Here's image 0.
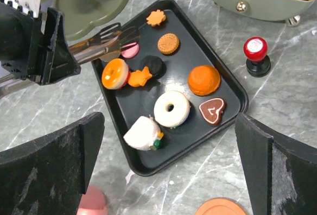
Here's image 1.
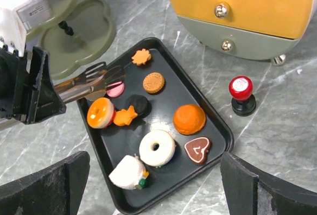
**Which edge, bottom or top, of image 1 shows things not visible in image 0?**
Top.

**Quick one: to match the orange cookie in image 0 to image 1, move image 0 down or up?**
Down.

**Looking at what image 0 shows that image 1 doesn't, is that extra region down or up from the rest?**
Down.

